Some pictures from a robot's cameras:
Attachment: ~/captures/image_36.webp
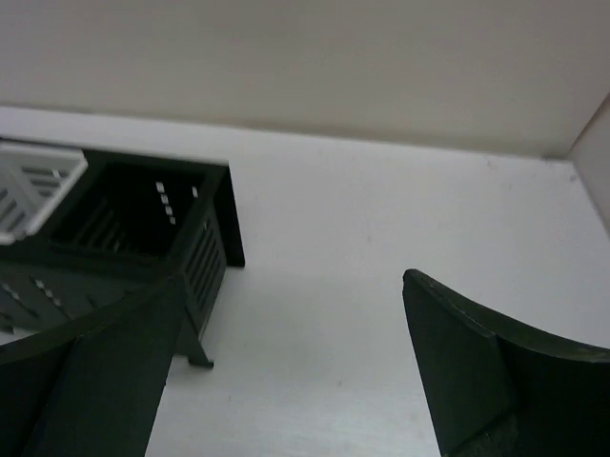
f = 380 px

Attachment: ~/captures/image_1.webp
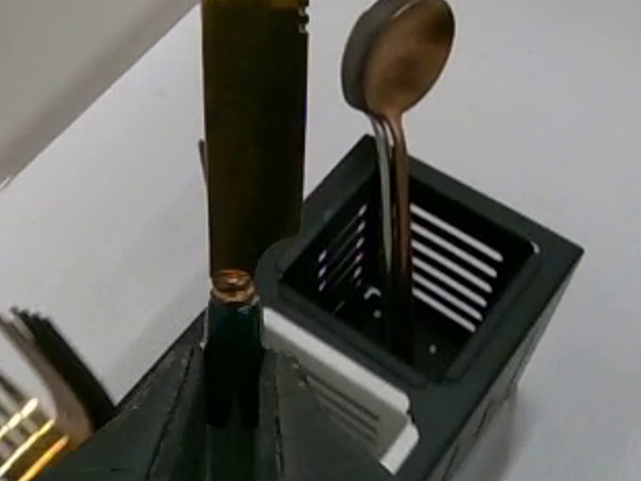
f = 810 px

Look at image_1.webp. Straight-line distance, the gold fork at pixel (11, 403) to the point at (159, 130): 30 centimeters.
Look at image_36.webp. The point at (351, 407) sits 29 centimeters from the camera.
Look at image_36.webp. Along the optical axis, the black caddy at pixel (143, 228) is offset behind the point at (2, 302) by 6 centimeters.
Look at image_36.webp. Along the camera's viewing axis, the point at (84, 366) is 8 centimeters out.
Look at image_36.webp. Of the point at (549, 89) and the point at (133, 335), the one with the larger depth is the point at (549, 89).
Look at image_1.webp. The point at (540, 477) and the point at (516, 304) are 14 centimeters apart.
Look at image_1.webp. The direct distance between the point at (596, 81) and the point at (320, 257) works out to 31 centimeters.
